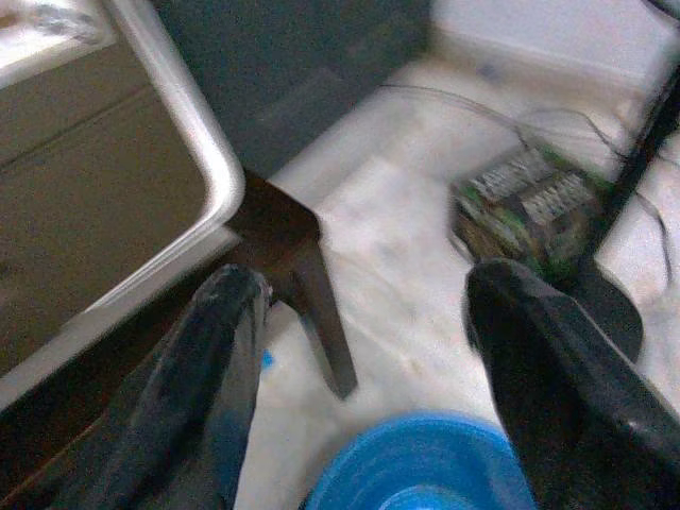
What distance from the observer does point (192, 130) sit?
0.248 meters

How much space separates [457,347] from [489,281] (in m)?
0.681

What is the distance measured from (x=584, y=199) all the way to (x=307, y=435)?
584mm

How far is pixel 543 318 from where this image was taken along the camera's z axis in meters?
0.071

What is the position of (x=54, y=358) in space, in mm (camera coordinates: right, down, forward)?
(-163, 60, 247)

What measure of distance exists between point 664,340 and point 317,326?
57.4cm

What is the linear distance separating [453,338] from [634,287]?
326 millimetres

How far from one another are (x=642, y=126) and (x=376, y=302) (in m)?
0.486

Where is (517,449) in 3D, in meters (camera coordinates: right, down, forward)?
(0.032, 0.036, 0.078)

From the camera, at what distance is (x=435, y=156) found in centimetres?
98.5

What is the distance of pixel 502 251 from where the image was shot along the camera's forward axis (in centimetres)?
71.5

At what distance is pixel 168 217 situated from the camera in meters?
0.256

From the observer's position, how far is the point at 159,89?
0.228m

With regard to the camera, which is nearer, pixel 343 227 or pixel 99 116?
pixel 99 116

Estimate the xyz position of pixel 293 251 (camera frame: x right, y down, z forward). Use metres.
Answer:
(-0.039, -0.001, 0.370)

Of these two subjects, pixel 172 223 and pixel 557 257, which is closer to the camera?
pixel 172 223

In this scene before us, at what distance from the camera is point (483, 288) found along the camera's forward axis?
9.0 centimetres

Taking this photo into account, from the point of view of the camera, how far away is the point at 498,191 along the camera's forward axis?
734mm

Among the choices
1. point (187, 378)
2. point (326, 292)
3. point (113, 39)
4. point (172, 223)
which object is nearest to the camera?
point (187, 378)

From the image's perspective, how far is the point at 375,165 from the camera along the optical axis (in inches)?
39.39

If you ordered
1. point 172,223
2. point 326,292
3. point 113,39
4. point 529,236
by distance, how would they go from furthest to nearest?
point 529,236 > point 326,292 > point 172,223 > point 113,39

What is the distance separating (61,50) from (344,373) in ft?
1.789

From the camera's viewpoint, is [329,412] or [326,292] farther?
[329,412]
